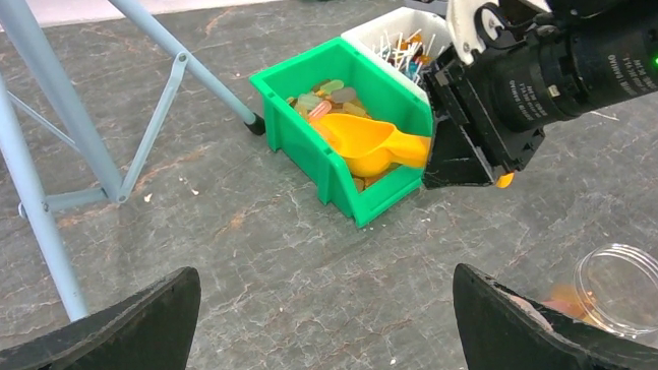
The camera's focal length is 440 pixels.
Give me the fingertip distance to the yellow scoop seen at [366, 140]. Report lengths in cm. Leave out the unit. Answer: 30
Suppose you drive the end effector forward by 20 centimeters. Would you still come up short of the green bin seen at [334, 61]? Answer: Yes.
